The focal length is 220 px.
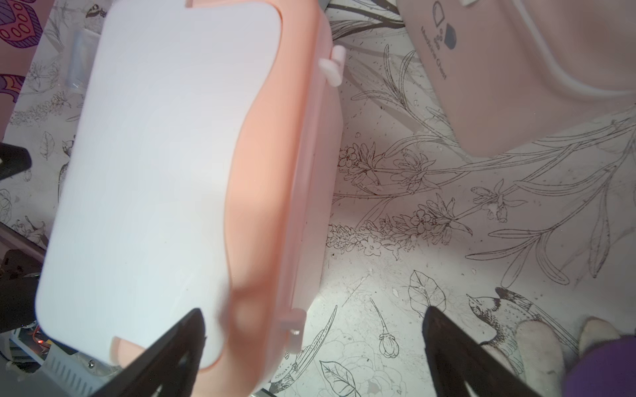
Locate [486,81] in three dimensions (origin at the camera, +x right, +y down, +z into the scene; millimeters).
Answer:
(120, -72, 153)

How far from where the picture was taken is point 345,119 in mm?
263

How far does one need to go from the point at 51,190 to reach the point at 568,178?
679 millimetres

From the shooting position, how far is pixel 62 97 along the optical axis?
38.5 cm

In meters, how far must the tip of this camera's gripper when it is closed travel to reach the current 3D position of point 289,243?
0.035

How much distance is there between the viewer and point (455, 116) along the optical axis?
21.3 cm

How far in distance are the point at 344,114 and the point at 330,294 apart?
19.2 cm

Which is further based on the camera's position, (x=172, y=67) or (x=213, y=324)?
(x=172, y=67)

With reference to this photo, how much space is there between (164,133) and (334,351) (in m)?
0.242

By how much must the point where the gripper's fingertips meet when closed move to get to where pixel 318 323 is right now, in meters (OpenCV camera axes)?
(0.007, 0.080, 0.148)

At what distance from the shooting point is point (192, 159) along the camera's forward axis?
0.391ft

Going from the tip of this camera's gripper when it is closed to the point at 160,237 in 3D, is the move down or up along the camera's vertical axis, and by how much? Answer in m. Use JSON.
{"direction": "up", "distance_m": 0.030}

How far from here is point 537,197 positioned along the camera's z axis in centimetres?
21.1

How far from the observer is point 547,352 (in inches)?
7.60

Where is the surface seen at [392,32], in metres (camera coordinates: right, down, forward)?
(0.095, -0.178, 0.263)

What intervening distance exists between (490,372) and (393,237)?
0.178m

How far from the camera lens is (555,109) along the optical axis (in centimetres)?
12.2

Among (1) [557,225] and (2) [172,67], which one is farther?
(1) [557,225]

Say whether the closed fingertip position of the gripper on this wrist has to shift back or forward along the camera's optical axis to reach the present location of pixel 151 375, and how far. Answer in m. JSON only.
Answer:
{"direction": "back", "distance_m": 0.029}

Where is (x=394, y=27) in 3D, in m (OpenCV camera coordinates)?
(0.097, -0.184, 0.263)

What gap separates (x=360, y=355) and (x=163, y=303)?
20.0 centimetres

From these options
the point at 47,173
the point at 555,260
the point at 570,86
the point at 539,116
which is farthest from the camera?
the point at 47,173

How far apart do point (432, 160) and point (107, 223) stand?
0.890 feet

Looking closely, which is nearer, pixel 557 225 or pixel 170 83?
pixel 170 83

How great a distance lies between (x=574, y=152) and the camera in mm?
209

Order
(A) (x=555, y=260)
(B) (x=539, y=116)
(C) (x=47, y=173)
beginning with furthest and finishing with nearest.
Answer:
(C) (x=47, y=173)
(A) (x=555, y=260)
(B) (x=539, y=116)

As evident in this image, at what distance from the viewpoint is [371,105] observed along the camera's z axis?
0.258 meters
